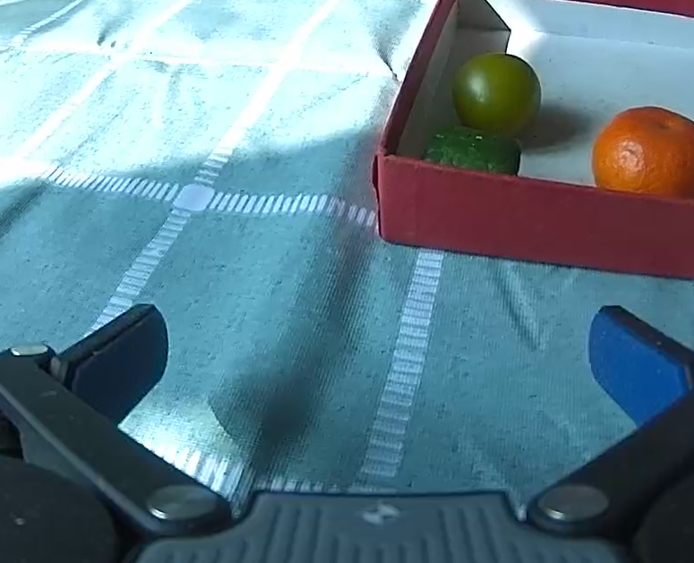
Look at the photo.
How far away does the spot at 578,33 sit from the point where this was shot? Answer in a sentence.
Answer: The spot at 578,33 appears at a camera distance of 12.6 in.
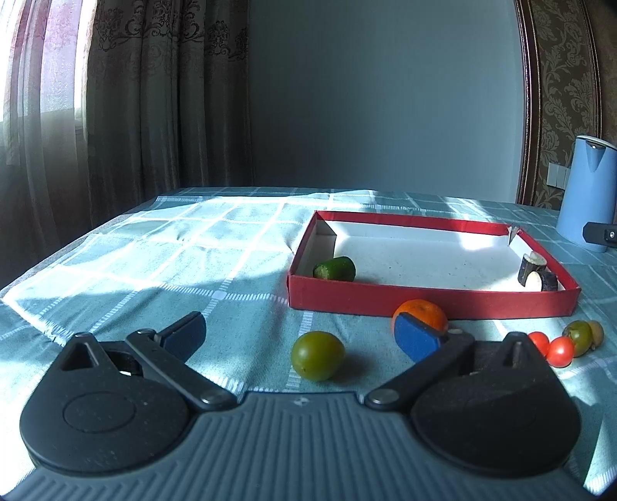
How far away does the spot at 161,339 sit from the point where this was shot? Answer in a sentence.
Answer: The spot at 161,339 appears at a camera distance of 3.7 in.
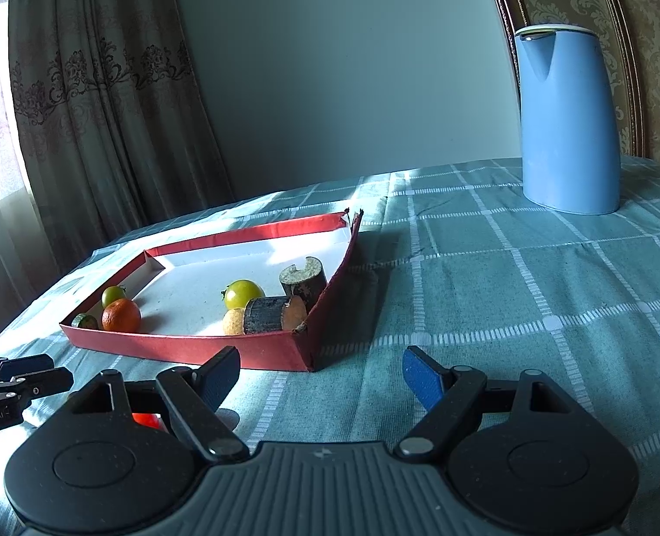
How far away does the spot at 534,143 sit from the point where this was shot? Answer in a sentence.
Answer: The spot at 534,143 appears at a camera distance of 12.8 in.
